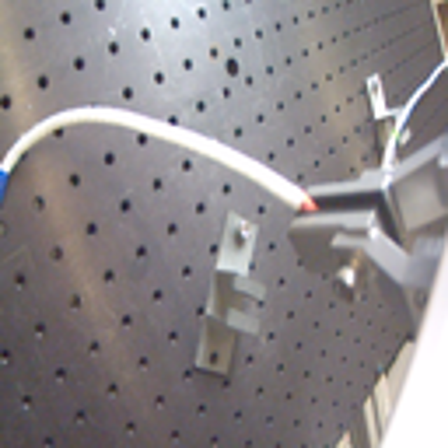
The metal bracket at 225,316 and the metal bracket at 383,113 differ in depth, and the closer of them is the metal bracket at 225,316.
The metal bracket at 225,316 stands 1.1 inches high.
